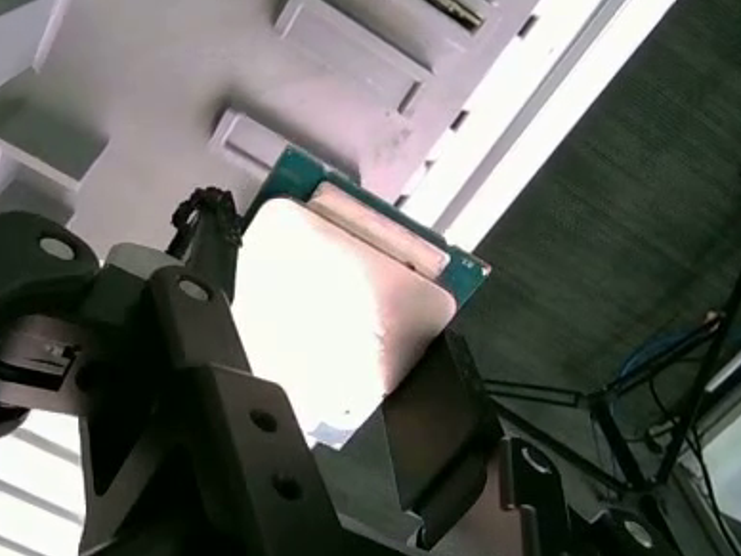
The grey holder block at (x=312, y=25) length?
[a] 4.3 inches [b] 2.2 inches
[b]
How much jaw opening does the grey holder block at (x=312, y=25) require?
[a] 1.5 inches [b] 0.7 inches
[b]
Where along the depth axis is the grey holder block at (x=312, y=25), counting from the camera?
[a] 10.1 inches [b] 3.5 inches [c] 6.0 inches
[a]
